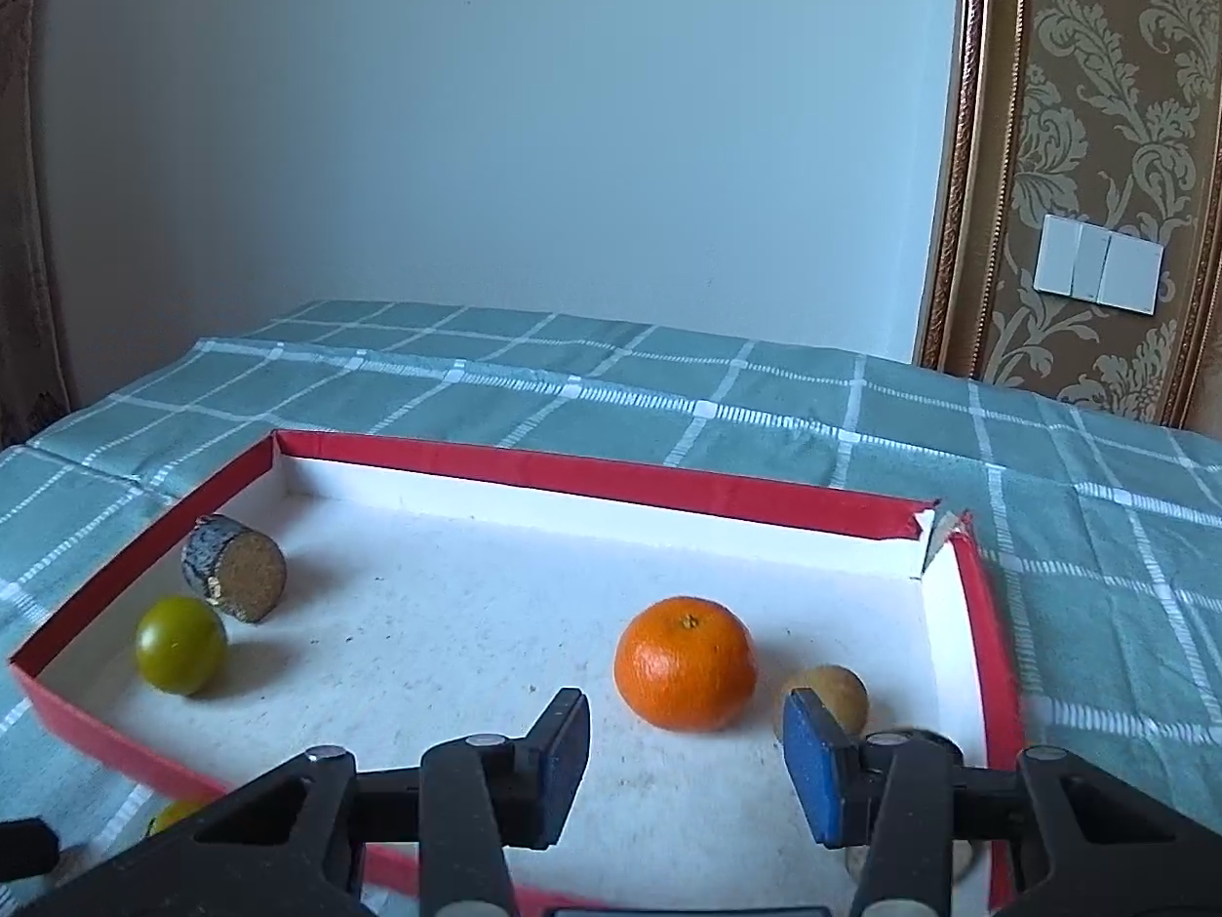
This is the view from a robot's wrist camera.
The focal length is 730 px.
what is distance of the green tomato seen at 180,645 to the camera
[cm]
19.9 cm

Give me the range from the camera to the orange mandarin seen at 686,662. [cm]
21.1 cm

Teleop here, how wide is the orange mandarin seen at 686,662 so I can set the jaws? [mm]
43 mm

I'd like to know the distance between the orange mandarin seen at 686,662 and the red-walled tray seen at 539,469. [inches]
5.4 in

